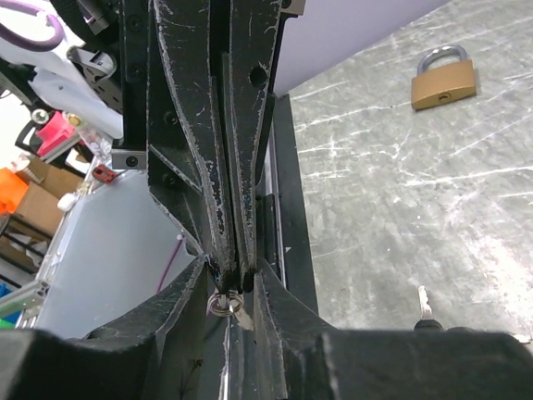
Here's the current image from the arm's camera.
What distance is the brass padlock at (447, 83) from the robot's fingertips? Tell me briefly.
The distance from the fingertips to the brass padlock at (447, 83) is 399 millimetres.

